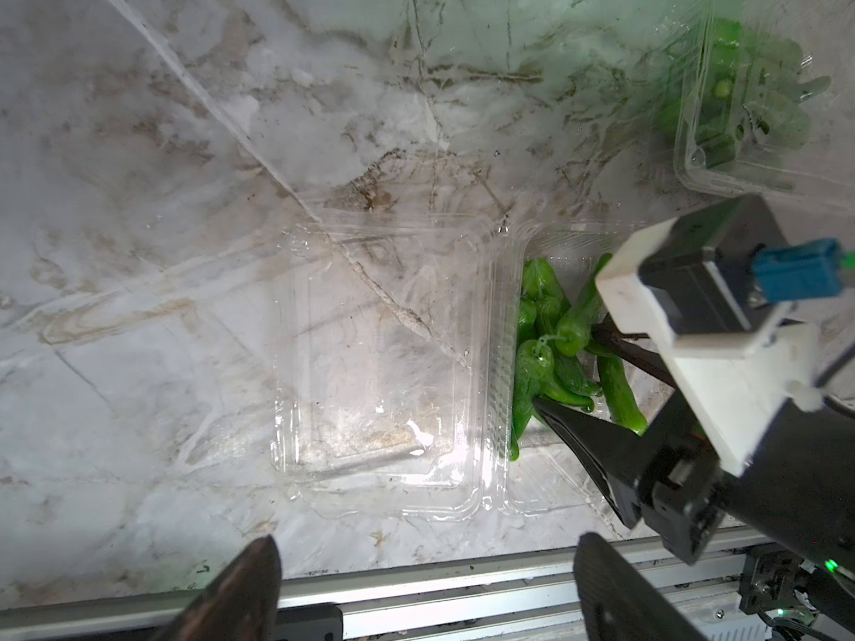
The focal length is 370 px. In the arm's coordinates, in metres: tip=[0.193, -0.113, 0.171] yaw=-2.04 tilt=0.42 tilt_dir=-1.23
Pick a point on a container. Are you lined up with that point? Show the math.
Container: pixel (805, 95)
Where the gripper would land: (359, 381)
Gap right in the image ≈ 0.336 m
Gap up in the image ≈ 0.188 m
Image right, in the arm's axes = (cos(yaw), sin(yaw)) = (cos(-2.04), sin(-2.04)) = (-0.452, -0.892)
Image up, in the arm's axes = (-sin(yaw), cos(yaw)) = (0.892, -0.452)
Move = gap right × image right + gap up × image up = 0.336 × (-0.452, -0.892) + 0.188 × (0.892, -0.452) = (0.016, -0.385) m
New position = tip + move = (0.193, -0.113) + (0.016, -0.385) = (0.209, -0.498) m
Length of the move = √(0.016² + (-0.385)²) = 0.385 m
Lined up (within 0.02 m)? 0.385 ≥ 0.02, so no
